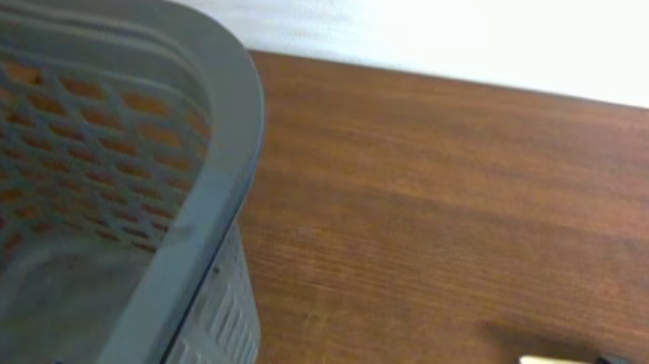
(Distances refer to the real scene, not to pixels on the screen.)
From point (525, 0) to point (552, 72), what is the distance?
90 millimetres

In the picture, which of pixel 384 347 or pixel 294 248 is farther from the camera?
pixel 294 248

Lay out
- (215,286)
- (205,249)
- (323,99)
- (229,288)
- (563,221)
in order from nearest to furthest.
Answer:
(205,249)
(215,286)
(229,288)
(563,221)
(323,99)

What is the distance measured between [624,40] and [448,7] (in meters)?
0.16

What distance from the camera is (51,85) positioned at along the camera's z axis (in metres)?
0.26

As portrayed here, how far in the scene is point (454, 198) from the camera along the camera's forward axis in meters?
0.48

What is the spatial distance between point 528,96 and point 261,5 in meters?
0.29

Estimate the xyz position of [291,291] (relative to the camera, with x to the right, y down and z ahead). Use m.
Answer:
(-0.028, 0.094, 0.444)

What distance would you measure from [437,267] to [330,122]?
0.19 meters

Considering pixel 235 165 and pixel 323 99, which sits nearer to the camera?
pixel 235 165

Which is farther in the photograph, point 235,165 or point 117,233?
point 117,233

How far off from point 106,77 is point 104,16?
1.30 inches

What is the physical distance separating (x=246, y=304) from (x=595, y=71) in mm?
398

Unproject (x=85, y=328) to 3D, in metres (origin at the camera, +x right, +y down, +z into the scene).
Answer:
(-0.188, 0.115, 0.405)

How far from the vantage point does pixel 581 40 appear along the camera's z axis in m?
0.47

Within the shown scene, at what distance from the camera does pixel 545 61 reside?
0.50 meters

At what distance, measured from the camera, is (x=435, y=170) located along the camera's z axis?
1.629 feet

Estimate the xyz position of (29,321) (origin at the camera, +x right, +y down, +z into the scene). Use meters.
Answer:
(-0.236, 0.112, 0.412)

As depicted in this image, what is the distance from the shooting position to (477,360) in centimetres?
40.1

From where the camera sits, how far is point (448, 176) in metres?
0.49

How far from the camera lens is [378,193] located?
488 millimetres

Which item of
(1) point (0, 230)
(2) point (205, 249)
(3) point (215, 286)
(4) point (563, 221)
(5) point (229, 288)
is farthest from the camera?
(4) point (563, 221)

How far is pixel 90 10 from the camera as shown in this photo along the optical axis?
0.22 metres
